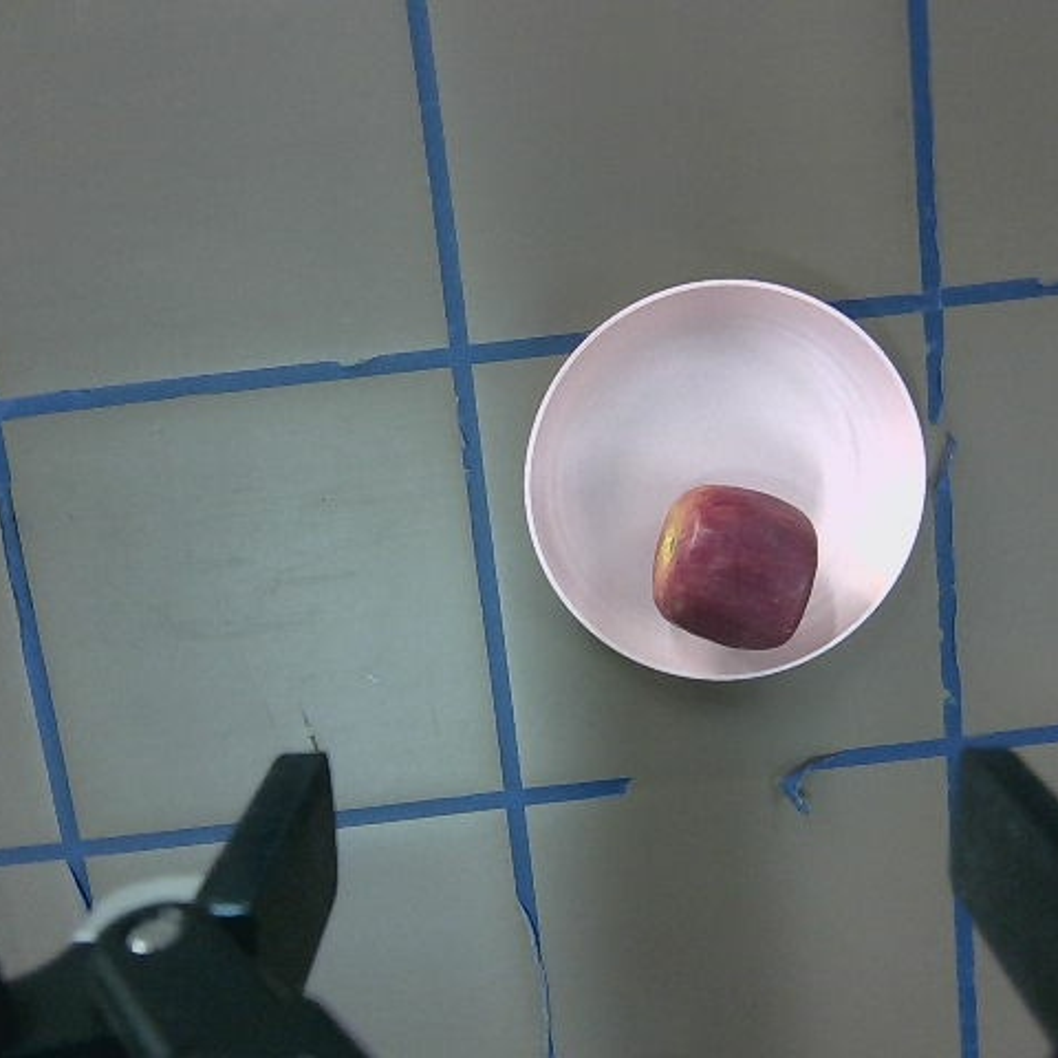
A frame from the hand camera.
Tell me the width of the bowl in the real world. Answer in inches. Just the number.
=> 7.6
Quick check: width of the apple in inches? Just the number.
=> 2.8
Tell me how far into the scene the bowl sits, measured from the camera. Answer in inches. Just the number.
=> 20.2
